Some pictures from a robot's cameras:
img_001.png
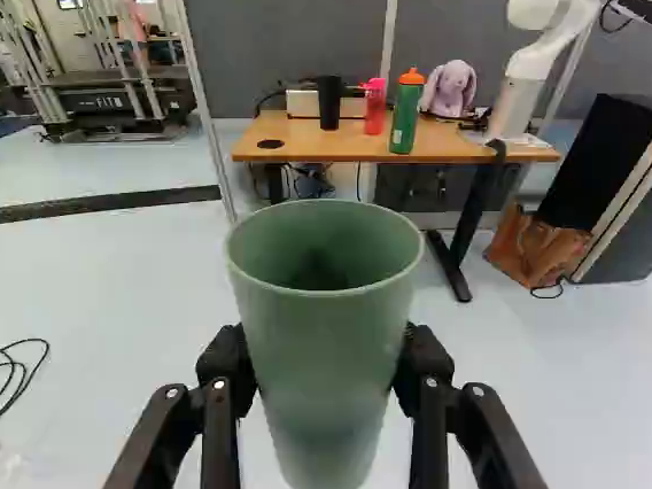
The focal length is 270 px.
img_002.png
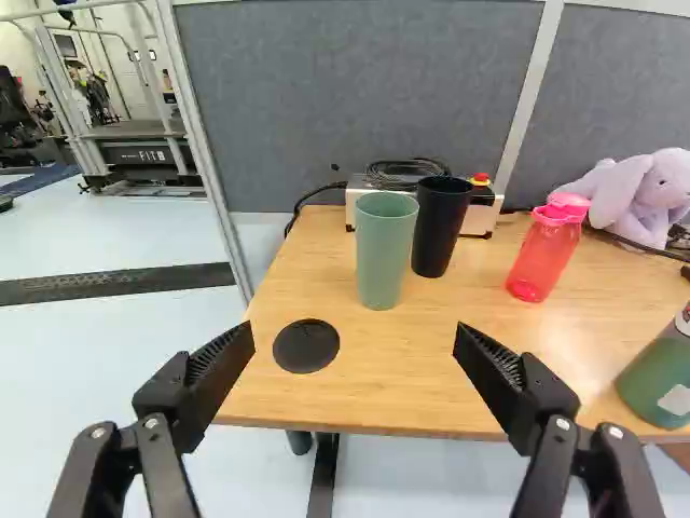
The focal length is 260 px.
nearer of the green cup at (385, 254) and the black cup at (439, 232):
the green cup
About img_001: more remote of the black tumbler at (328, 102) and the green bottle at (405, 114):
the black tumbler
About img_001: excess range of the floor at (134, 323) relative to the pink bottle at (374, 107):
8.0 inches
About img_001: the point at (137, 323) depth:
46.8 inches
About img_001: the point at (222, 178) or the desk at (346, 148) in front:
the desk at (346, 148)
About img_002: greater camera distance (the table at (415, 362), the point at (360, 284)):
the point at (360, 284)
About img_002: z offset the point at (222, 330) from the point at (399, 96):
24.2 inches
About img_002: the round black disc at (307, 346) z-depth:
14.2 inches
